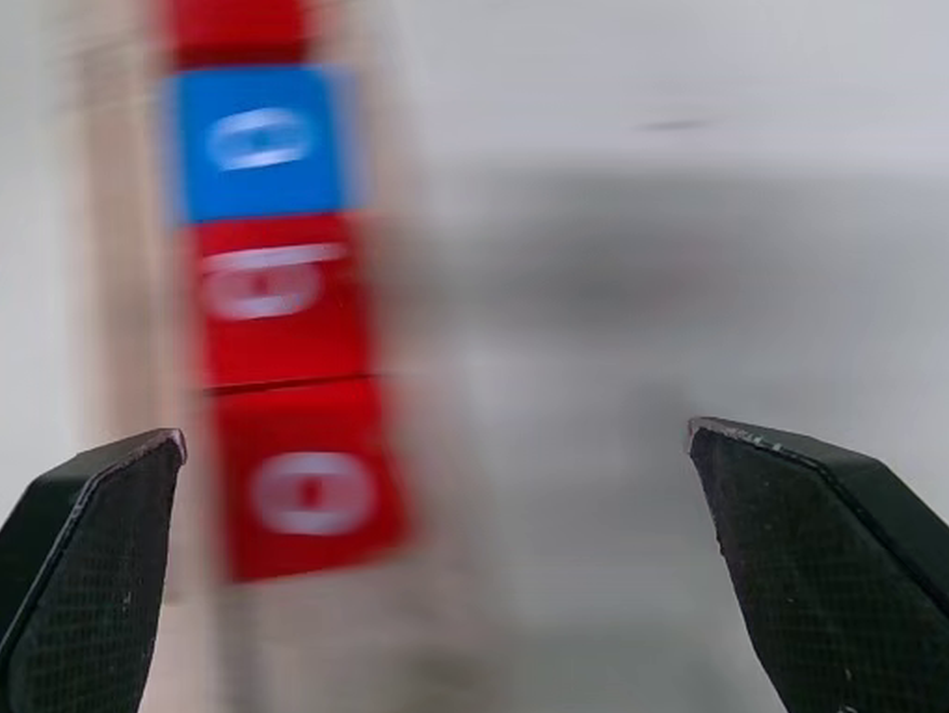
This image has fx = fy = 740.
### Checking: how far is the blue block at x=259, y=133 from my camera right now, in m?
0.142 m

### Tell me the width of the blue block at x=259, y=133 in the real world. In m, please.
0.034 m

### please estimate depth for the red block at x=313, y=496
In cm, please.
12.6 cm

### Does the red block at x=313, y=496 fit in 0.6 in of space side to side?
no

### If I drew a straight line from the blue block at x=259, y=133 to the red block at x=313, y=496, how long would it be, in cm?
7.1 cm

